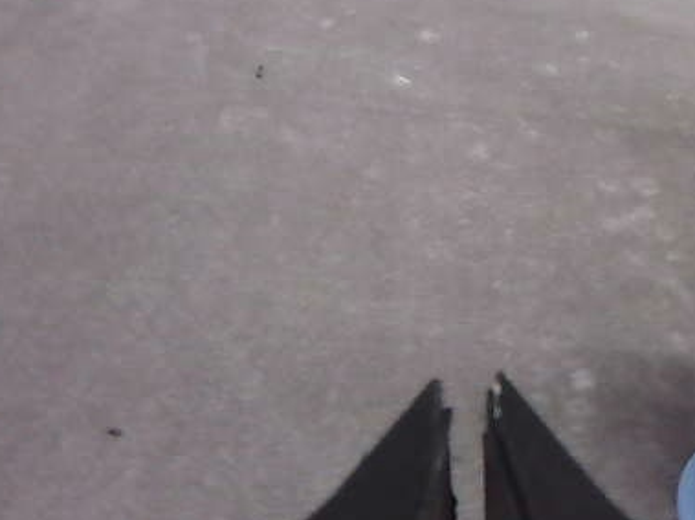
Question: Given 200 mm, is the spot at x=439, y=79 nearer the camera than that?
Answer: No

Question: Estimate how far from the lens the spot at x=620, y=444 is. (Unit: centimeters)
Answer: Somewhere near 26.9 cm.

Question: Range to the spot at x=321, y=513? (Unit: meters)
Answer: Around 0.090 m.

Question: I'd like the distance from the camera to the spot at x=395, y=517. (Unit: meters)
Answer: It's about 0.088 m away.

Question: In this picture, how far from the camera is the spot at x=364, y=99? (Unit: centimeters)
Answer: Looks like 44.7 cm.

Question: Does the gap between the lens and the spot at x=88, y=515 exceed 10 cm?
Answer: Yes

